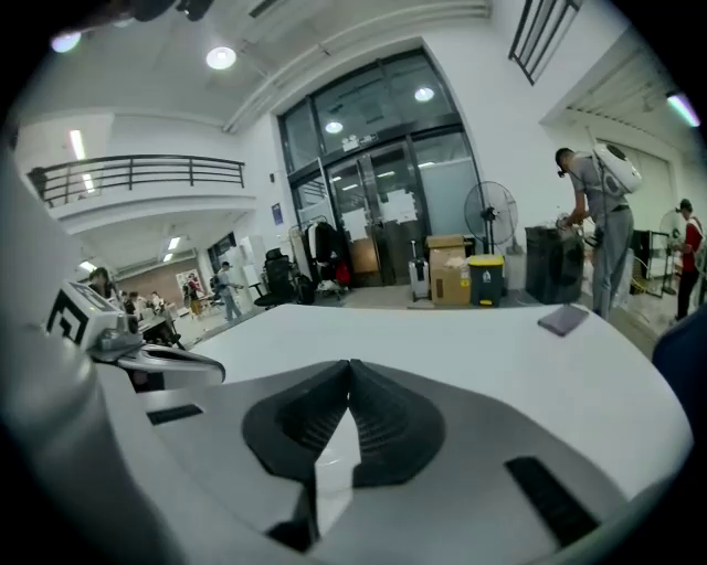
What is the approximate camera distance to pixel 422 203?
241.5cm

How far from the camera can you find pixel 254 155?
125.44 inches

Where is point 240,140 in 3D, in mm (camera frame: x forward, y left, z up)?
(3216, 3038, 3764)

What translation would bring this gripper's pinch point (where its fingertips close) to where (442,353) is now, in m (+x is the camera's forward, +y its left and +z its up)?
(0.179, -0.182, -0.092)

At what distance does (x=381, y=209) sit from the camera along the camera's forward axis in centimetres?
274.4

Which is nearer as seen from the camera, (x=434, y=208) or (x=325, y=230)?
(x=434, y=208)

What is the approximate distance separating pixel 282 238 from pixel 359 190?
1.925 m

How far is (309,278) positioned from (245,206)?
2.338 m

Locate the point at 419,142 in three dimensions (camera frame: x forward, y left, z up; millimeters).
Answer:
(2164, -1088, 2227)

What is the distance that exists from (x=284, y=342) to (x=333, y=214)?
302.5 centimetres

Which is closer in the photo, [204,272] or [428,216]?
[428,216]

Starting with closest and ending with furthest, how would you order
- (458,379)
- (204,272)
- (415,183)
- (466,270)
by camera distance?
(458,379)
(466,270)
(415,183)
(204,272)

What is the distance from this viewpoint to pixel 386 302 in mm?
2430

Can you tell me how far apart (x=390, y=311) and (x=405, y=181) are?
8.806 ft

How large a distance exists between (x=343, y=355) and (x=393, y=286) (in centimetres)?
277.3

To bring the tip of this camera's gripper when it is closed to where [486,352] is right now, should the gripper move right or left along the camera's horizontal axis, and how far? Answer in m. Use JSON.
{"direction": "right", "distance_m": 0.258}

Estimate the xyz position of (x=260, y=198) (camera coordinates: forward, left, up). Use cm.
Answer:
(345.2, 219.6, 193.7)

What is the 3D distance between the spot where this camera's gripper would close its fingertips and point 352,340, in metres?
0.313

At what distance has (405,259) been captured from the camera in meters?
2.829

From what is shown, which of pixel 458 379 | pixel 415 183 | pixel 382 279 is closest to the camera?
pixel 458 379

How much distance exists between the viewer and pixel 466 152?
1.912 m

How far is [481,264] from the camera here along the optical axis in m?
1.568

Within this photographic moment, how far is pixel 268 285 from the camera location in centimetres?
254.3

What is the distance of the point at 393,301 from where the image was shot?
2.394 metres

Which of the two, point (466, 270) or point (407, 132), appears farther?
point (407, 132)

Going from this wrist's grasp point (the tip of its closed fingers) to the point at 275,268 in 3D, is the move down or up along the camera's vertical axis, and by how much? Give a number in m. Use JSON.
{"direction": "up", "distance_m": 0.224}

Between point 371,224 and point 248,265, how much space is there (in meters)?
3.011
